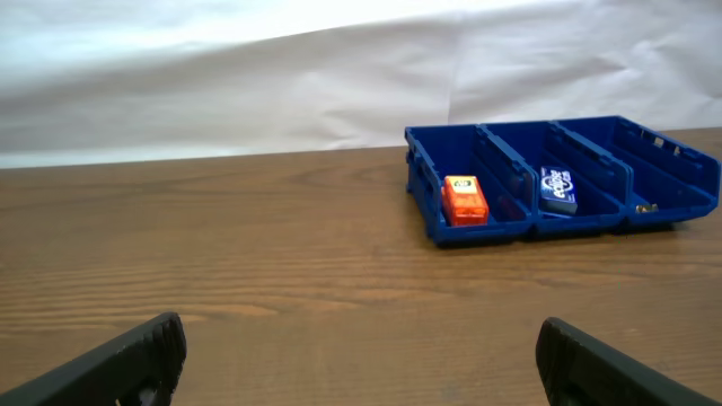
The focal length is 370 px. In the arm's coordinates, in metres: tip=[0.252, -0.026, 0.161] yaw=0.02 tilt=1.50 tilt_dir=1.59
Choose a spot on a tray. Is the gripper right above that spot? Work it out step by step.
Tray: pixel (420, 169)
Spot straight below the gripper: below the image
Gap right in the image ≈ 0.058 m
Gap up in the image ≈ 0.327 m
Image right, in the arm's axes = (cos(yaw), sin(yaw)) = (cos(0.02), sin(0.02)) = (1.000, 0.020)
Image up, in the arm's axes = (-sin(yaw), cos(yaw)) = (-0.020, 1.000)
Move = gap right × image right + gap up × image up = 0.058 × (1.000, 0.020) + 0.327 × (-0.020, 1.000) = (0.051, 0.328) m
Goal = tip + move = (0.252, -0.026) + (0.051, 0.328) = (0.303, 0.302) m
Length of the move = √(0.051² + 0.328²) = 0.332 m
Lined up (within 0.02 m)? 0.332 ≥ 0.02, so no
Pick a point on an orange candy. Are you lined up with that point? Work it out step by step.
Orange candy: pixel (463, 197)
Spot straight below the gripper: below the image
Gap right in the image ≈ 0.099 m
Gap up in the image ≈ 0.279 m
Image right, in the arm's axes = (cos(yaw), sin(yaw)) = (cos(0.02), sin(0.02)) = (1.000, 0.020)
Image up, in the arm's axes = (-sin(yaw), cos(yaw)) = (-0.020, 1.000)
Move = gap right × image right + gap up × image up = 0.099 × (1.000, 0.020) + 0.279 × (-0.020, 1.000) = (0.093, 0.281) m
Goal = tip + move = (0.252, -0.026) + (0.093, 0.281) = (0.345, 0.255) m
Length of the move = √(0.093² + 0.281²) = 0.296 m
Lined up (within 0.02 m)? 0.296 ≥ 0.02, so no
